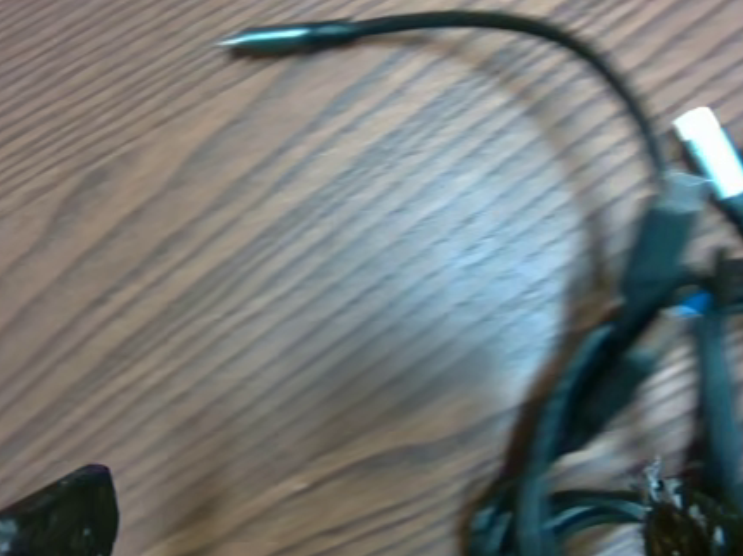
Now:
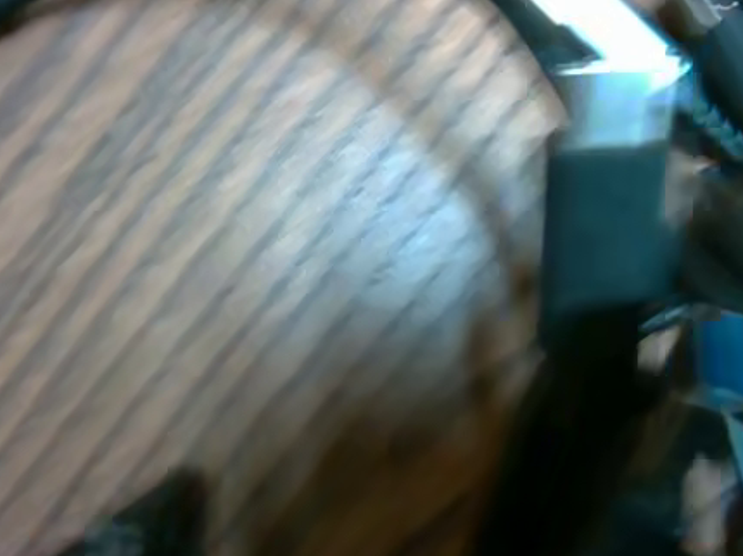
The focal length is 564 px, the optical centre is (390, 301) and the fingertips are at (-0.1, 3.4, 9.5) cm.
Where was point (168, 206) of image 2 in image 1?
[419, 182]
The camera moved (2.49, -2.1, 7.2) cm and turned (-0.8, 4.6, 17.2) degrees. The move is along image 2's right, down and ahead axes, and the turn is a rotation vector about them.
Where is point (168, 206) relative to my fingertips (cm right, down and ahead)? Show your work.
Match in image 1: (419, 182)
Lens distortion: small
Without the rotation = (419, 182) rotated by (0.8, -4.6, -17.2) degrees = (337, 177)
Parallax in x = 337 − 168 = 169 px
Pixels from centre = 337 − 390 = -53 px
Depth = (focal length × move right − pixels from centre × move ahead) ÷ parallax = (564 × 2.49 − (-53) × 7.2) ÷ 169 = (1404.36 − (-381.6)) ÷ 169 = 1785.96 ÷ 169 = 10.6 cm
Right of the camera = (x − centre x) × depth ÷ focal length = (168 − 390) × 10.6 ÷ 564 = -4.2 cm
Down from the camera = (y − centre y) × depth ÷ focal length = (206 − 301) × 10.6 ÷ 564 = -1.8 cm
Offset = (right, down, depth) − fingertips = (-4.2, -1.8, 10.6) − (-0.1, 3.4, 9.5) = (-4.1, -5.2, 1.1) cm
Would closing now pinch that exact spot? no
